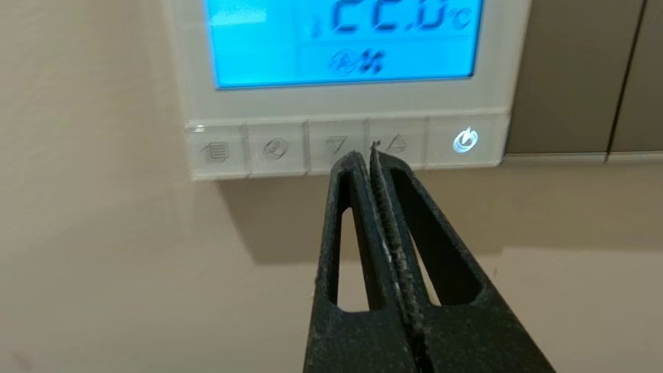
From the down-arrow key located at (335,145), how far is the power key located at (465,140)? Answer in cm. Roughly is fine. Number only.
3
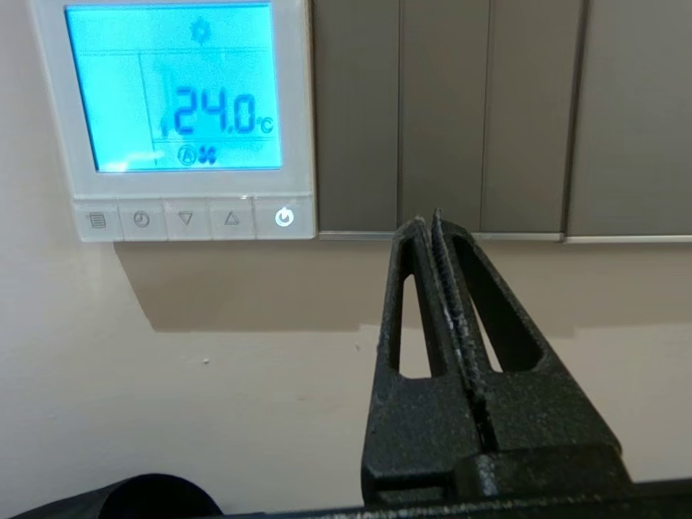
From the spot at pixel (640,125), how far is the lit power key located at (283,217)? Answer in cm. Roughly is fine. Number only.
12
